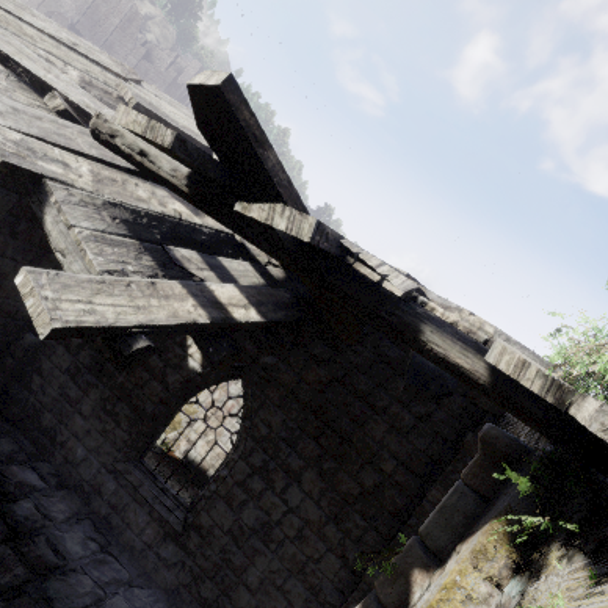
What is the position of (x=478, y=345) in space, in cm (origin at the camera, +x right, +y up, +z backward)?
(125, -29, -350)

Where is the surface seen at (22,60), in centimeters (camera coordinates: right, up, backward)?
(-314, 275, -583)

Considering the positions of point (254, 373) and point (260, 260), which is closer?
point (260, 260)

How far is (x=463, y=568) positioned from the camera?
12.7ft

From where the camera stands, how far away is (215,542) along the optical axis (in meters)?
9.97

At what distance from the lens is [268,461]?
993 cm

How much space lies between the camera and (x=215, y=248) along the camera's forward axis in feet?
21.7

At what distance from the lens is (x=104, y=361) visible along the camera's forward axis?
36.9ft

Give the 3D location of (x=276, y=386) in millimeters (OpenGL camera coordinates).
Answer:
(-508, -1632, -10085)

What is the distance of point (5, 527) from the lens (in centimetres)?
895

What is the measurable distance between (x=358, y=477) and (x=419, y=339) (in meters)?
6.48

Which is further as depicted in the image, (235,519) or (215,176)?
(235,519)

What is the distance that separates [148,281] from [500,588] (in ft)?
13.0

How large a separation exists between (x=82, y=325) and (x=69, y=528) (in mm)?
7820

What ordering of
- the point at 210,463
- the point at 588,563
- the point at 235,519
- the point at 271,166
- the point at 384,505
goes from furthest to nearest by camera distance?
1. the point at 210,463
2. the point at 235,519
3. the point at 384,505
4. the point at 271,166
5. the point at 588,563

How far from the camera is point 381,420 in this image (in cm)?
934

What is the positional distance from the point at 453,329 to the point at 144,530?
9153mm

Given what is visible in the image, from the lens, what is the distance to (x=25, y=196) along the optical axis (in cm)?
488

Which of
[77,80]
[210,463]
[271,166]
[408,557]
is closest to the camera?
[271,166]

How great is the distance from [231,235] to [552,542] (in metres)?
5.49

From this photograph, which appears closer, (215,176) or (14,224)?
(215,176)

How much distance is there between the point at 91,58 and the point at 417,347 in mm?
7283

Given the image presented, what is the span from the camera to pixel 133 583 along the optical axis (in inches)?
382
